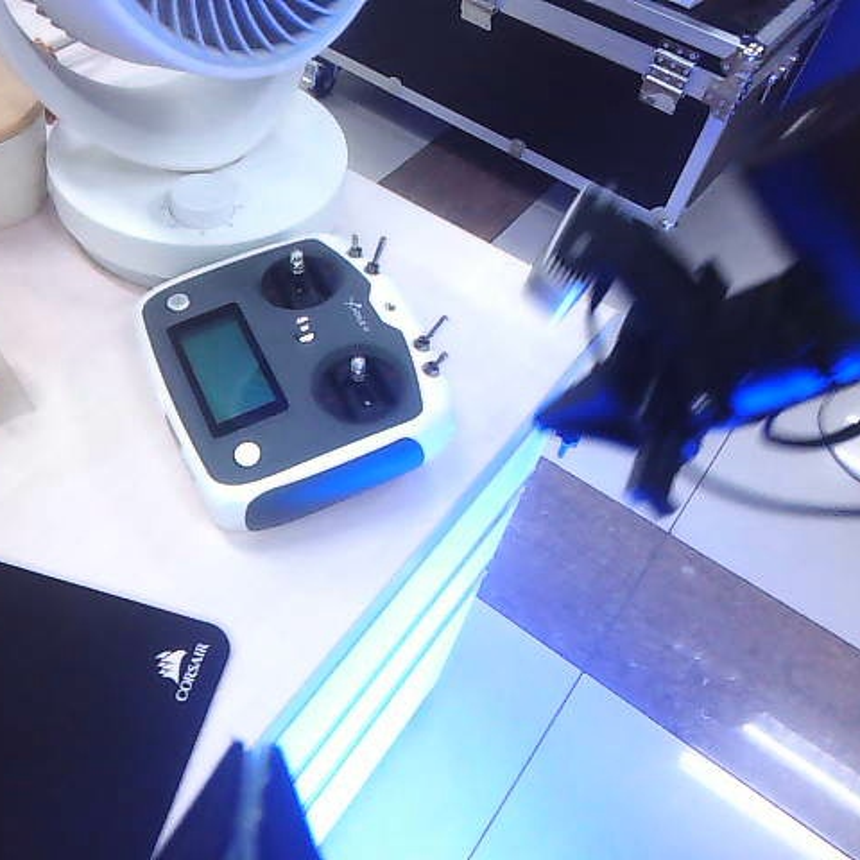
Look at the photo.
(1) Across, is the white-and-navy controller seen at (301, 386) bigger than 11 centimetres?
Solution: Yes.
